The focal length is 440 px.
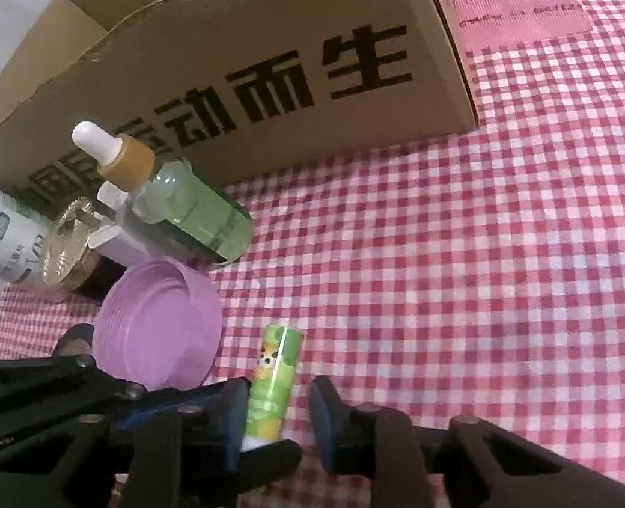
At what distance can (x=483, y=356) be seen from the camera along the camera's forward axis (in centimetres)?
14.5

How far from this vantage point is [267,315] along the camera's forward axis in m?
0.195

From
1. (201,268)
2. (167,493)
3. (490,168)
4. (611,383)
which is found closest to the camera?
(167,493)

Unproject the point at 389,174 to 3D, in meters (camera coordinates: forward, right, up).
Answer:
(0.196, 0.034, 0.035)

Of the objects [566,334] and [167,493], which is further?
[566,334]

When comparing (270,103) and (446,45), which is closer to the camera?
(446,45)

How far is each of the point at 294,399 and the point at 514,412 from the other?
0.276 ft

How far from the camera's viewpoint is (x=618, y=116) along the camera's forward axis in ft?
0.500

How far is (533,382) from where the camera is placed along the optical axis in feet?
0.432

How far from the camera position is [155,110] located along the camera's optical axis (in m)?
0.183

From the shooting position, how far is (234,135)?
0.200m

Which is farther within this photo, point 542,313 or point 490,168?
point 490,168

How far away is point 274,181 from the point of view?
228 mm

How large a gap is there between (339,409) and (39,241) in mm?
237

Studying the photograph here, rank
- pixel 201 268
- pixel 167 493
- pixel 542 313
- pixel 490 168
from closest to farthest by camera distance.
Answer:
pixel 167 493 < pixel 542 313 < pixel 490 168 < pixel 201 268

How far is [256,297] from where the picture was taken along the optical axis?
7.97 inches

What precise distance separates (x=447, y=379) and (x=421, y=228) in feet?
0.198

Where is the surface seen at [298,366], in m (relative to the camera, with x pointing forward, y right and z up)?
(0.176, -0.005, -0.045)

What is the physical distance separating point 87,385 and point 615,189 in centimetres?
21.7

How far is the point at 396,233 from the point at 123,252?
13.1cm

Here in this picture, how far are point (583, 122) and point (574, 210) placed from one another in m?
0.044

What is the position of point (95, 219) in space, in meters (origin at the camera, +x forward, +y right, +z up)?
(0.212, -0.111, 0.019)

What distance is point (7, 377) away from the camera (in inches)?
5.67
